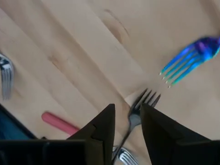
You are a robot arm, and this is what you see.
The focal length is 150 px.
Q1. Should the TCP slide left or right to align with the red fork handle at pixel 59,124?
A1. Left

Q2. 200 mm forward along the gripper axis — would that still leave it short of the red fork handle at pixel 59,124? Answer yes or no.
A2. No

Q3. Should the end effector go left or right so it's aligned with the blue fork at pixel 199,51?
A3. Right

Q4. please estimate depth for the blue fork at pixel 199,51
A4. 154 mm

